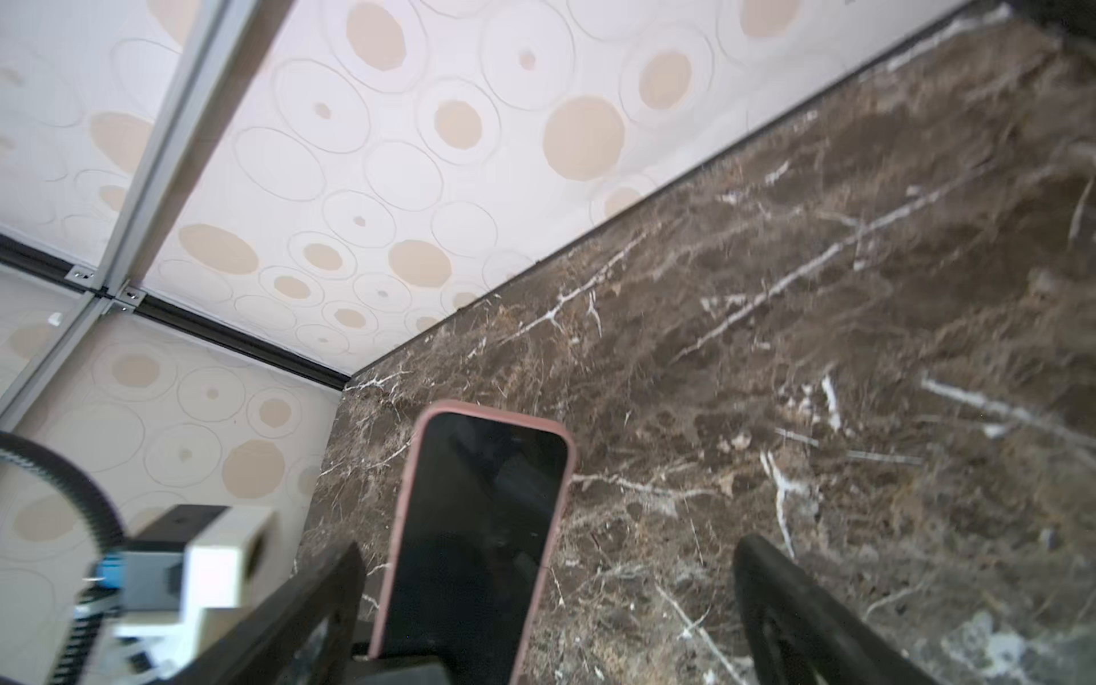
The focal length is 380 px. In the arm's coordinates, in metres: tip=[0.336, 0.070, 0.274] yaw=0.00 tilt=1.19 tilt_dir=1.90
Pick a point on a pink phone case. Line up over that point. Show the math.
Pink phone case: at (451, 410)
Going straight down, the gripper lands at: (779, 597)
Gap right in the image: about -0.063 m
Gap up in the image: about 0.060 m
Image right, in the arm's axes = (cos(yaw), sin(yaw)) = (cos(0.00), sin(0.00)) = (1.000, 0.000)
Image up, in the arm's axes = (-sin(yaw), cos(yaw)) = (0.000, 1.000)
Move = gap right * image right + gap up * image up = -0.063 * (1.000, 0.000) + 0.060 * (0.000, 1.000) = (-0.063, 0.060) m
Target = tip + move = (0.336, 0.070) + (-0.063, 0.060) = (0.273, 0.130) m
Length of the move = sqrt((-0.063)^2 + 0.060^2) = 0.087 m
Lined up already (within 0.02 m)? 0.087 >= 0.02, so no
